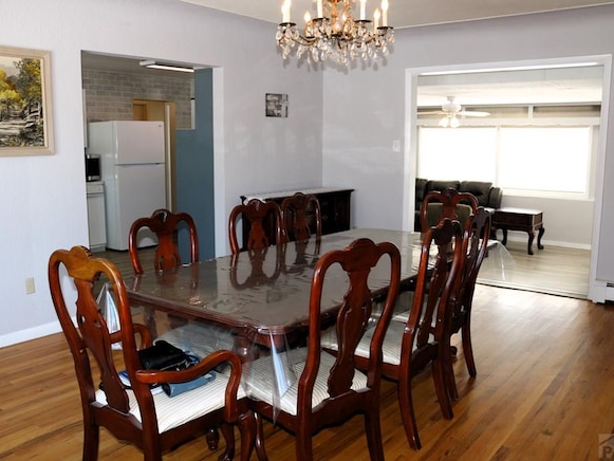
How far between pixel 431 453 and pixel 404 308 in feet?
3.01

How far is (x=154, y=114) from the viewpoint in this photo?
914 cm

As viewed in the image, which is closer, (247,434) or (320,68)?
(247,434)

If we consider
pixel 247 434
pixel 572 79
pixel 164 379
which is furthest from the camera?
pixel 572 79

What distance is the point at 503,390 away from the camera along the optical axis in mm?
3286

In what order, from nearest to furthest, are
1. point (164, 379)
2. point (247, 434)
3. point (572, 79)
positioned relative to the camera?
point (164, 379)
point (247, 434)
point (572, 79)

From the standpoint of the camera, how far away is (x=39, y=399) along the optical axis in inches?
123

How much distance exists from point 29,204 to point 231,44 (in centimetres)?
226

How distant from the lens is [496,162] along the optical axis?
9.56 m

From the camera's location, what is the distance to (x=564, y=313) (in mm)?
4771

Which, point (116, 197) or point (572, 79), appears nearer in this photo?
point (572, 79)

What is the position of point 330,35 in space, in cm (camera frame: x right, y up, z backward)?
(12, 103, -316)

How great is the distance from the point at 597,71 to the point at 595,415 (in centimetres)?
396

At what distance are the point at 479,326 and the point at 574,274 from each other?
267 centimetres

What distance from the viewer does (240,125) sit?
17.7 feet

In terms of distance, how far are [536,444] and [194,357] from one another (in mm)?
1590

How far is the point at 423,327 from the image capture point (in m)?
2.71

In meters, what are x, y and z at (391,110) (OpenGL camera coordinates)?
(0.85, 1.21, -6.01)

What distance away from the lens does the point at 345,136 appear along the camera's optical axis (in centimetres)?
636

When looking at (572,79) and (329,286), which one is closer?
(329,286)

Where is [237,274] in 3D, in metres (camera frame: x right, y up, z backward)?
(-0.34, -0.21, -2.88)

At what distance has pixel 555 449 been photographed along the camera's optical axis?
2.65 metres

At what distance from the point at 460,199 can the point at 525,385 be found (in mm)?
1415
